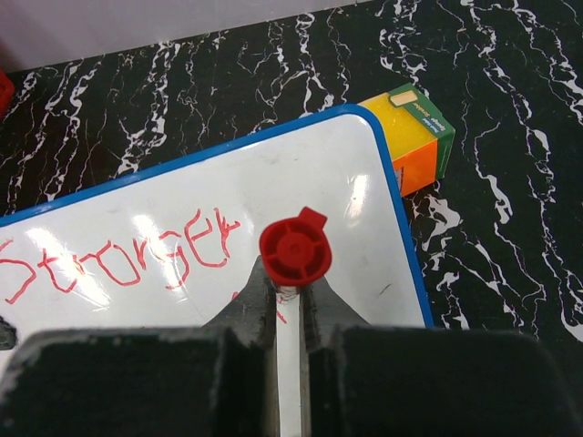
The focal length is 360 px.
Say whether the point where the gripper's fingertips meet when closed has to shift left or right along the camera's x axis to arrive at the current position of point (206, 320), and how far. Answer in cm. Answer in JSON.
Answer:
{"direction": "left", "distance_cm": 5.7}

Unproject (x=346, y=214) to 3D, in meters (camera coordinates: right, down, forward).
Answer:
(0.032, -0.005, 0.221)

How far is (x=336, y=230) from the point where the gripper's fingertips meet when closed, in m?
0.080

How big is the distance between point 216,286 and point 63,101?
47.5 centimetres

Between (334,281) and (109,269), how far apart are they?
0.479 ft

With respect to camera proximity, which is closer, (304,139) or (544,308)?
(304,139)

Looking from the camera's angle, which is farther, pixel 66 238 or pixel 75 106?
pixel 75 106

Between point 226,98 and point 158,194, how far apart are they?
0.280 m

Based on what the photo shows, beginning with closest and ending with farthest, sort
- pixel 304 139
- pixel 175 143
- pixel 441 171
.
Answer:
pixel 304 139 < pixel 441 171 < pixel 175 143

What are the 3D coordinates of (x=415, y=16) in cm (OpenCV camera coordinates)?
(16.0, -27.3, 46.9)

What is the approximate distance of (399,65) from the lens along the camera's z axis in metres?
0.432

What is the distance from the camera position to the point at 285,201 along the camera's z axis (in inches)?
8.70

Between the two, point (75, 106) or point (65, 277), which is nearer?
point (65, 277)

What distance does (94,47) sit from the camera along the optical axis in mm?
556

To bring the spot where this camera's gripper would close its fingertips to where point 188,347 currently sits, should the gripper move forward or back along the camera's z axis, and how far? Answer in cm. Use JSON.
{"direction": "back", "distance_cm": 11.3}

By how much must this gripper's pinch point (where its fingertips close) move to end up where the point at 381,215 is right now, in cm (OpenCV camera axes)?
(5.5, -2.4, 7.1)

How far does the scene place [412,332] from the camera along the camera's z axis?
0.109 feet

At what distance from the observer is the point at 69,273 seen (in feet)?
0.759

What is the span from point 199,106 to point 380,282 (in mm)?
351

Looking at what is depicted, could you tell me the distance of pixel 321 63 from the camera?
1.509 ft

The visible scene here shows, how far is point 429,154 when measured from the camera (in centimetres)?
30.1

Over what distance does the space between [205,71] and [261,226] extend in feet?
1.186

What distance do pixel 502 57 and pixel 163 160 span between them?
0.416 metres

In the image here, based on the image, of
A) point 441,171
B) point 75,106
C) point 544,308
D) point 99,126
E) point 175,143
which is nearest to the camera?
point 544,308

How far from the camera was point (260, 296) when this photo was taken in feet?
0.328

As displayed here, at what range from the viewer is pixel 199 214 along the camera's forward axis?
0.223 meters

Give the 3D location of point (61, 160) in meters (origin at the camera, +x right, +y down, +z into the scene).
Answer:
(-0.309, -0.082, 0.466)
